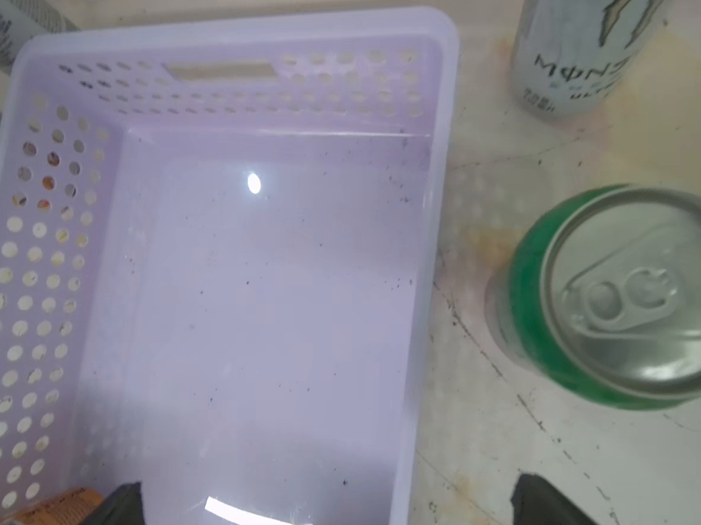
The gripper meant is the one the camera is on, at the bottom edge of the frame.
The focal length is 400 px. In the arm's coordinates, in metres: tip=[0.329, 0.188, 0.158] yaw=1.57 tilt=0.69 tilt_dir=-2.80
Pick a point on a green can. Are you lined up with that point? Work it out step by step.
Green can: pixel (640, 300)
Going straight down, the gripper lands at: (394, 413)
Gap right in the picture ~ 0.080 m
Gap up in the picture ~ 0.047 m
Picture right, in the arm's axes = (cos(yaw), sin(yaw)) = (cos(1.57), sin(1.57)) = (0.001, 1.000)
Picture up, in the arm's axes = (-sin(yaw), cos(yaw)) = (-1.000, 0.001)
Move = gap right * picture right + gap up * picture up = 0.080 * (0.001, 1.000) + 0.047 * (-1.000, 0.001) = (-0.047, 0.080) m
New position = tip + move = (0.329, 0.188) + (-0.047, 0.080) = (0.282, 0.268) m
Distance to move = sqrt((-0.047)**2 + 0.080**2) = 0.093 m
Lined up (within 0.02 m)? 0.093 >= 0.02, so no
